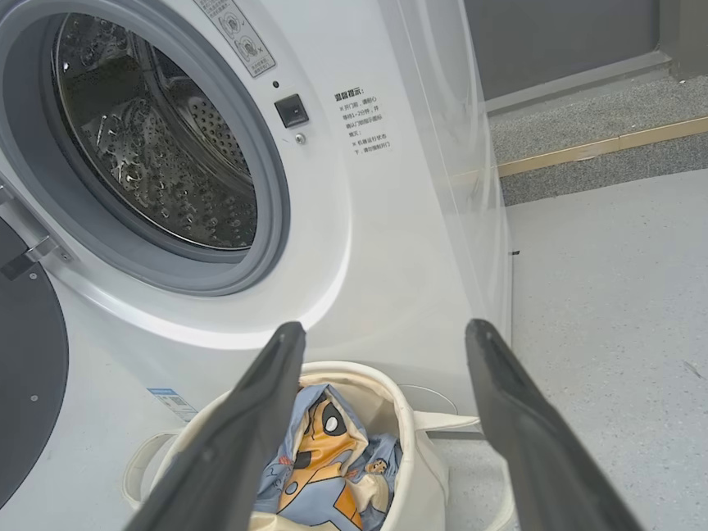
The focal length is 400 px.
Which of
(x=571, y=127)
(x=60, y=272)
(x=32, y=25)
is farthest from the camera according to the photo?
(x=571, y=127)

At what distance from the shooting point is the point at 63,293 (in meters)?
0.60

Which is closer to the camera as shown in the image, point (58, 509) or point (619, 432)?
point (619, 432)

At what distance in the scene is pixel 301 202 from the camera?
397 mm

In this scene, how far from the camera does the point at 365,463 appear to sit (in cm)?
45.6

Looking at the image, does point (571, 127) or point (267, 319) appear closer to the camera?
point (267, 319)

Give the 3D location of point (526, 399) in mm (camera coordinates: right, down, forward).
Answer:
(34, 27, 78)

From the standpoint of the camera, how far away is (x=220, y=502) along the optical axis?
0.211 ft

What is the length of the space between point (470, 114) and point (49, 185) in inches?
20.63

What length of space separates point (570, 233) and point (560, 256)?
79mm

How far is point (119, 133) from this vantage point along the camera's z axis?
0.69 meters

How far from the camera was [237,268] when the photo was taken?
1.610ft

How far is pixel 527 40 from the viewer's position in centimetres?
109.6

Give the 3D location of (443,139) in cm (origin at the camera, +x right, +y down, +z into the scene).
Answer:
(8.1, -11.4, 36.9)

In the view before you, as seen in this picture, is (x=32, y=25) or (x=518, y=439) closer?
(x=518, y=439)

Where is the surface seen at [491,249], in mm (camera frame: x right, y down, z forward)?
(188, -22, 549)

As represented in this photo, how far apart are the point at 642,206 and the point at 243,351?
84.1 centimetres

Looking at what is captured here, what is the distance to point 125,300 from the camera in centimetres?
59.5

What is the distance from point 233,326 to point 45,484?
0.68 metres

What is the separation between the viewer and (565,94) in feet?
3.70

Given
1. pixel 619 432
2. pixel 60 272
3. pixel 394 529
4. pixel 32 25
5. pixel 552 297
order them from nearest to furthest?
pixel 394 529 → pixel 32 25 → pixel 619 432 → pixel 60 272 → pixel 552 297

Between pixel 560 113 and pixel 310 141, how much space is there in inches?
38.13

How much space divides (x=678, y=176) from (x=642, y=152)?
96 millimetres
